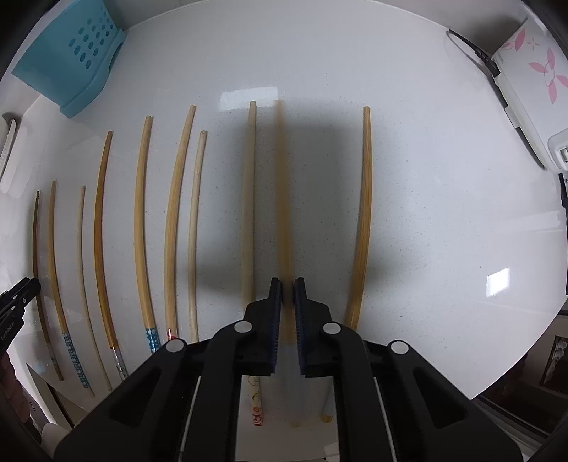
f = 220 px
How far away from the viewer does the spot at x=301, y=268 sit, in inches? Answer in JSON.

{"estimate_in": 5.2}

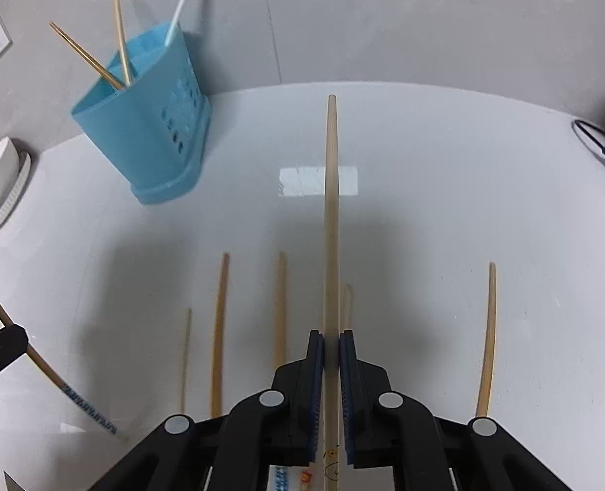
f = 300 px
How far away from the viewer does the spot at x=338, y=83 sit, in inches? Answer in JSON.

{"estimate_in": 13.4}

